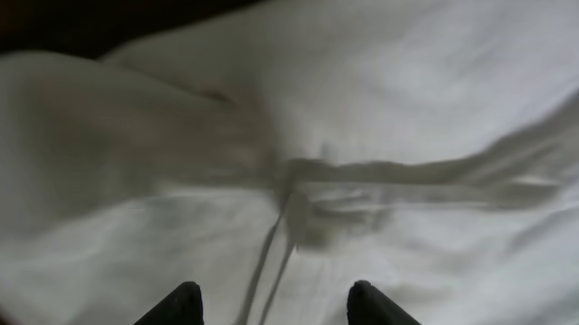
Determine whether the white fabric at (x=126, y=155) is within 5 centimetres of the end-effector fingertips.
no
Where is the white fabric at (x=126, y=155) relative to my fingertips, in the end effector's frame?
left 5.5 centimetres / up 2.7 centimetres / forward 4.3 centimetres
